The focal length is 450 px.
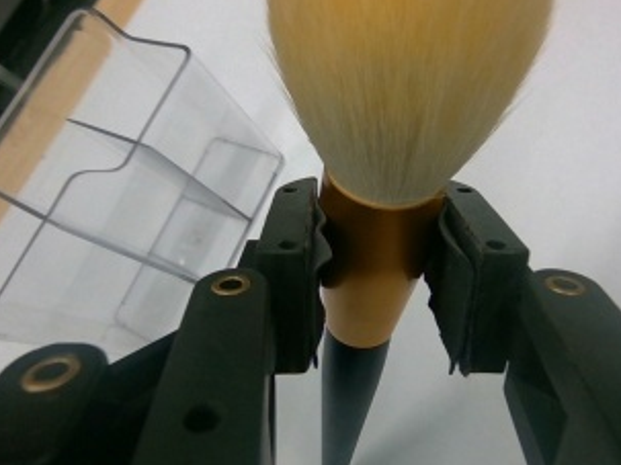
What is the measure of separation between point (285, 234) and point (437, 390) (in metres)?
0.124

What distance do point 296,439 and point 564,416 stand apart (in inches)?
6.06

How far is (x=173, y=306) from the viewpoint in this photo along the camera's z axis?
8.96 inches

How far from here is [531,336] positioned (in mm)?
71

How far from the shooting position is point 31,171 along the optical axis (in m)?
0.206

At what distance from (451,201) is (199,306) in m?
0.057

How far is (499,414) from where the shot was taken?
0.539 feet

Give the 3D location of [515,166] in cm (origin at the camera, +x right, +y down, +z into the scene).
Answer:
(9.4, -3.0, 19.6)

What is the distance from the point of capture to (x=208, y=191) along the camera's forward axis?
209mm

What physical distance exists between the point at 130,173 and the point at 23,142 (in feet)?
0.213

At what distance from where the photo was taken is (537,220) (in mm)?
184

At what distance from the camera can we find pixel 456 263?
0.278 ft

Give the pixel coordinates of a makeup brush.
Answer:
[392,121]

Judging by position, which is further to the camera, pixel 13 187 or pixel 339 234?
pixel 13 187

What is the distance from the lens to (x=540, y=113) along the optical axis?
0.200 meters

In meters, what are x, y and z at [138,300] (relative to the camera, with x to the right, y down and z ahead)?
(-0.078, 0.031, 0.208)

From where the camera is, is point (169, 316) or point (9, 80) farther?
point (9, 80)

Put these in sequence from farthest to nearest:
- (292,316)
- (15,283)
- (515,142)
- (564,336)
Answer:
(515,142) > (15,283) > (292,316) > (564,336)
